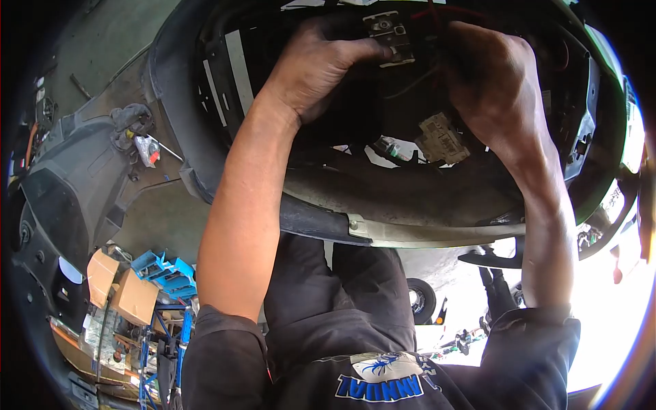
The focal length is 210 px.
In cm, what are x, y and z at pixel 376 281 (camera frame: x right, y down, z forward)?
(10.3, 15.9, 45.6)

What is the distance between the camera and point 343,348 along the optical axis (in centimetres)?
34.0

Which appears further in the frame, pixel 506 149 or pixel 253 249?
pixel 253 249

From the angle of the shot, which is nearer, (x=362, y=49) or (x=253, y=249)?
(x=362, y=49)

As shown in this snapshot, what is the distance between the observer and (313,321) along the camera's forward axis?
1.251 feet

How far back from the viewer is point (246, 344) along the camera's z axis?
182 millimetres

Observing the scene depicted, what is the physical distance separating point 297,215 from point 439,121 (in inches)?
8.94

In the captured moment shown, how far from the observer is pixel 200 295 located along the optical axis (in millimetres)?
193

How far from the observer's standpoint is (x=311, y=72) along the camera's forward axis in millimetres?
129

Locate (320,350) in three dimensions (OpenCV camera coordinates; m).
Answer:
(-0.020, 0.261, 0.336)

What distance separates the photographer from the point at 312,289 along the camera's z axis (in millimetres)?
435

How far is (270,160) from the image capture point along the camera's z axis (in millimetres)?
177

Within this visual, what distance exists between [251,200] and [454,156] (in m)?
0.267

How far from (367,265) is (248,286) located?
1.143 feet

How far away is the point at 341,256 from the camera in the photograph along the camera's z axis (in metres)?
0.564

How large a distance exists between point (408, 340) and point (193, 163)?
0.535m

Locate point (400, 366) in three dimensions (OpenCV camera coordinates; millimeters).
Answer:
(85, 189, 196)

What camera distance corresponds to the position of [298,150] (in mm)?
382

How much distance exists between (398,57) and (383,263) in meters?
0.422

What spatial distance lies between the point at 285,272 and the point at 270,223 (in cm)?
27.3
